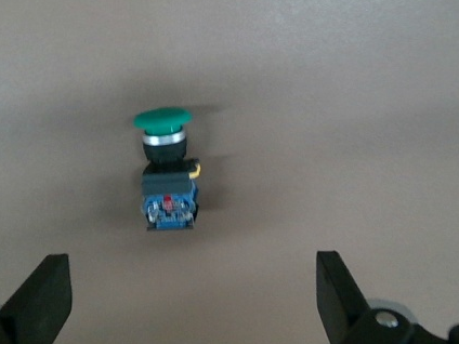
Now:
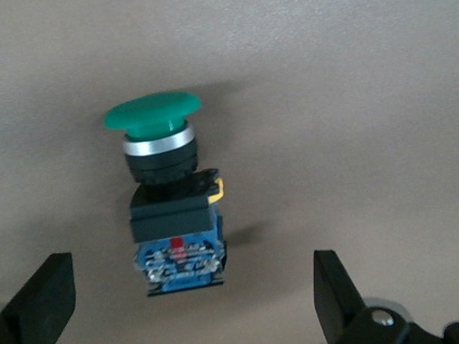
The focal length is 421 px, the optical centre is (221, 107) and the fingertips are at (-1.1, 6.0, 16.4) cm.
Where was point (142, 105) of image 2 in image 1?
[156, 114]
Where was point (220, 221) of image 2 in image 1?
[195, 189]
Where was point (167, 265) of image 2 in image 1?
[160, 212]
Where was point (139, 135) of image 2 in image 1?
[152, 132]
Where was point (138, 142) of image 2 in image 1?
[151, 136]
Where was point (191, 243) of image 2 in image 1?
[175, 200]
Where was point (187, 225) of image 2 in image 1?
[175, 189]
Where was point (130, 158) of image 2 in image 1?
[145, 145]
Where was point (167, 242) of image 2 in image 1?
[161, 197]
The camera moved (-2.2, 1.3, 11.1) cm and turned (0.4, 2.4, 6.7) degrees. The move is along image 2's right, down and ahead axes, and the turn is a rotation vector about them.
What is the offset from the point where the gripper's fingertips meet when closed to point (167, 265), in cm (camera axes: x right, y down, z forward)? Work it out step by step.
Match in image 1: (160, 212)
Lens distortion: small
With the camera's turn undone = (160, 212) rotated by (-0.4, -2.4, -6.7) degrees = (155, 223)
Parallax in y = 223 - 265 = -42 px
Pixels from centre = 223 - 107 = 116 px
Depth = (focal length * move down - pixels from centre * move ahead) / parallax = (421 * 1.3 - 116 * 11.1) / (-42) = (547.3 - 1287.6) / (-42) = -740.3 / (-42) = 17.6 cm
Right of the camera = (x - centre x) * depth / focal length = (167 - 221) * 17.6 / 421 = -2.3 cm
Down from the camera = (y - centre y) * depth / focal length = (265 - 107) * 17.6 / 421 = 6.6 cm
Offset = (right, down, depth) - fingertips = (-2.3, 6.6, 17.6) - (-1.1, 6.0, 16.4) = (-1.2, 0.6, 1.2) cm
If I closed now, would that point be between the fingertips? maybe
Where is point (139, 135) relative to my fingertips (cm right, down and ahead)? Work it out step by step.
Match in image 1: (152, 132)
Lens distortion: small
With the camera's turn undone = (152, 132) rotated by (-0.4, -2.4, -6.7) degrees = (137, 144)
Parallax in y = 144 - 135 = 9 px, too small to triangulate
Depth ~ 16.8 cm
Right of the camera = (x - centre x) * depth / focal length = (139 - 221) * 16.8 / 421 = -3.3 cm
Down from the camera = (y - centre y) * depth / focal length = (135 - 107) * 16.8 / 421 = 1.1 cm
Offset = (right, down, depth) - fingertips = (-3.3, 1.1, 16.8) - (-1.1, 6.0, 16.4) = (-2.2, -4.9, 0.4) cm
If I closed now, would that point be between the fingertips? no
